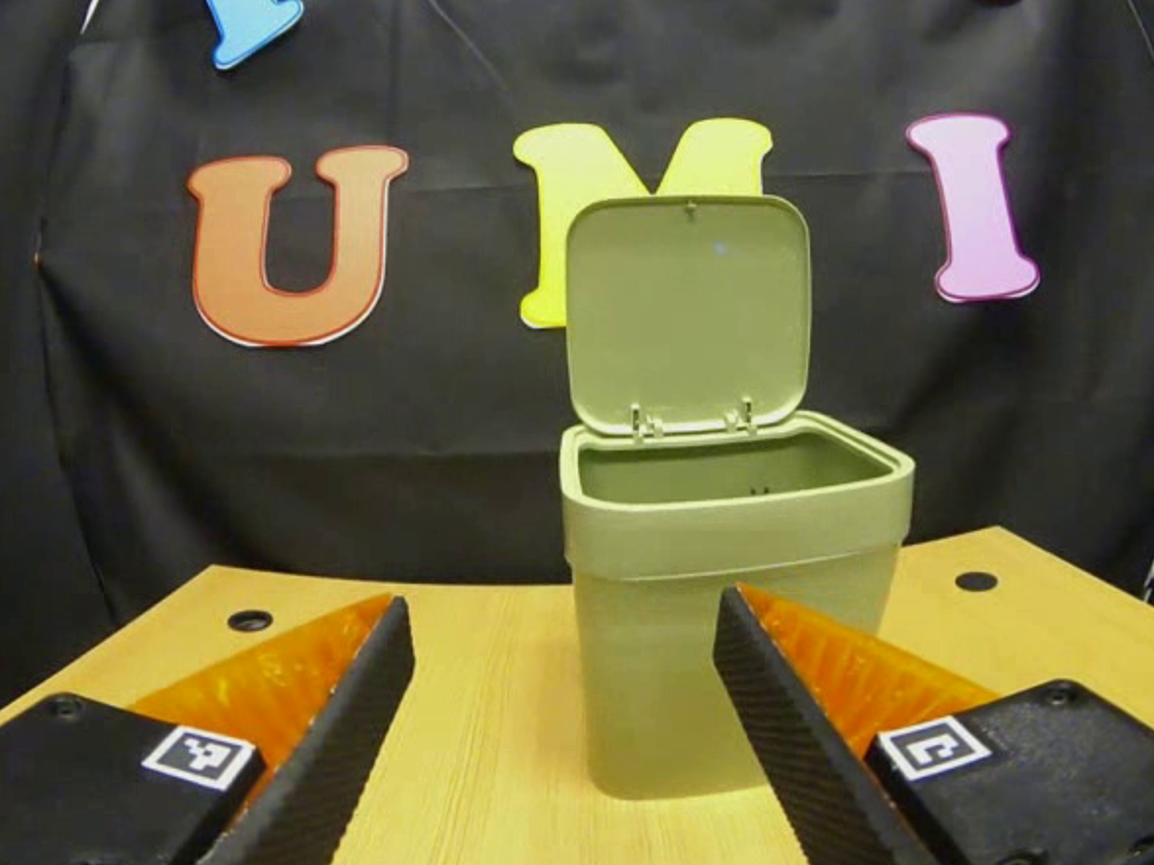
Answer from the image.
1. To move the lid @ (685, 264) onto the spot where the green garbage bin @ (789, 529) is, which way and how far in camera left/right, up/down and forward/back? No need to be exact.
Right by 1 inch, down by 6 inches, back by 6 inches.
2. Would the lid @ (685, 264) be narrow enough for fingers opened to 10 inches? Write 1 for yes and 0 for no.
1
